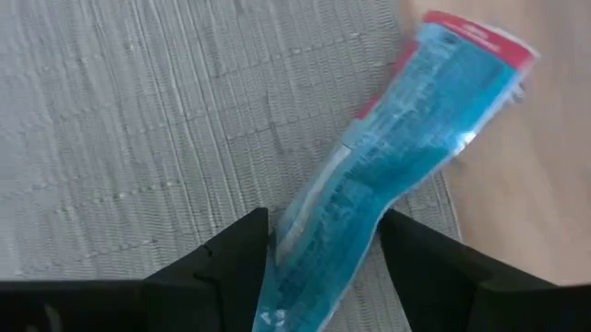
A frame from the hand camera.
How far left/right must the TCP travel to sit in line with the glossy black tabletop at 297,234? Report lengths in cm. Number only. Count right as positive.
not found
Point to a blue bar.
388,175
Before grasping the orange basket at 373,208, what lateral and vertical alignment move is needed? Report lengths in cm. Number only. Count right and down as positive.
not in view
